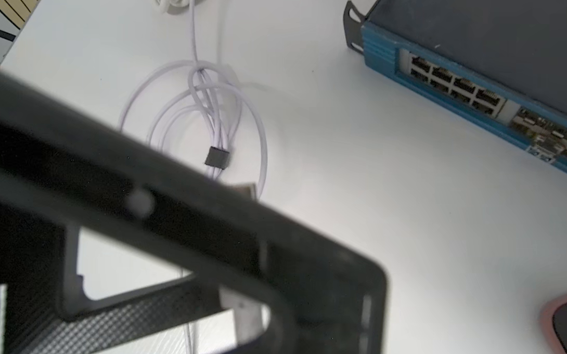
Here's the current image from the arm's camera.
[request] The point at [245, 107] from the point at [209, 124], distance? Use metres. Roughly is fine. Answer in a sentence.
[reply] The direct distance between the point at [245, 107] and the point at [209, 124] works out to 0.03 metres.
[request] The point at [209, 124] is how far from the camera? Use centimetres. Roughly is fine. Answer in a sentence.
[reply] The camera sees the point at [209, 124] at a depth of 29 centimetres.
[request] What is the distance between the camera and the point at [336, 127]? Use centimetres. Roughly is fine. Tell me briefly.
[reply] The point at [336, 127] sits 26 centimetres from the camera.
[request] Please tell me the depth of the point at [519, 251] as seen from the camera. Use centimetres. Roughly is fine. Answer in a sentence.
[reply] Along the camera's viewing axis, the point at [519, 251] is 21 centimetres out.
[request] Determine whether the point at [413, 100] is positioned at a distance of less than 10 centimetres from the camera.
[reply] no
